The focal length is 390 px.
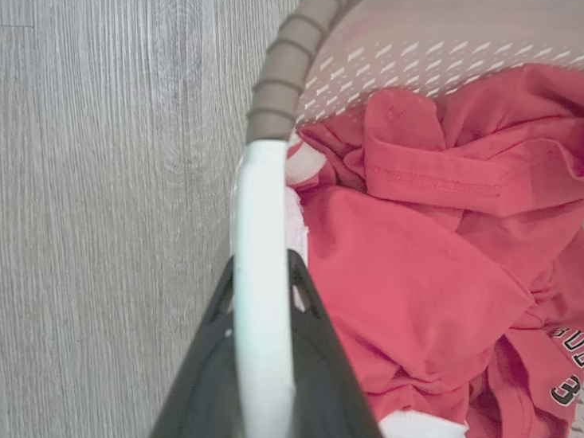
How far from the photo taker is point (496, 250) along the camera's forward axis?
0.699ft

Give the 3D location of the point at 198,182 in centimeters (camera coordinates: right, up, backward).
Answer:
(-7.3, 2.9, -30.1)

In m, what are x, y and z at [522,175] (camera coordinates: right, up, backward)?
(0.115, 0.022, -0.197)

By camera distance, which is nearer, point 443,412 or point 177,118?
point 443,412

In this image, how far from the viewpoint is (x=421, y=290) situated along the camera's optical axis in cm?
19.0

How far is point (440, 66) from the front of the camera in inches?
6.85

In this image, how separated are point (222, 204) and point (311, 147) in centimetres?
13.7

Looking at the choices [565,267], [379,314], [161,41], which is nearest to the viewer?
[379,314]

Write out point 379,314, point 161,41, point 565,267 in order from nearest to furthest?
point 379,314
point 565,267
point 161,41

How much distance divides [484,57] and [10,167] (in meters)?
0.294

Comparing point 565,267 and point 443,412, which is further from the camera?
point 565,267

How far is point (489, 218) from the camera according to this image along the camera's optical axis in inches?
8.21

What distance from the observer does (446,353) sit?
18.9 cm

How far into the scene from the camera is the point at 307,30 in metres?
0.093

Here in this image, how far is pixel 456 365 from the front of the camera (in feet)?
0.638

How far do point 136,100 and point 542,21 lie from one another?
0.253 metres

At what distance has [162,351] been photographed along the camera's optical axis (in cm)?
29.3

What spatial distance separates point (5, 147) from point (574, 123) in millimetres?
341

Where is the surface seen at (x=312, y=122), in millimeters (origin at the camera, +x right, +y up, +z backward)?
(10, 48, -190)

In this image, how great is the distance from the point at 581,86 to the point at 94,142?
0.964 ft

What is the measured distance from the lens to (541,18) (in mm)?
145

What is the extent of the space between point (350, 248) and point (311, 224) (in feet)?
0.072
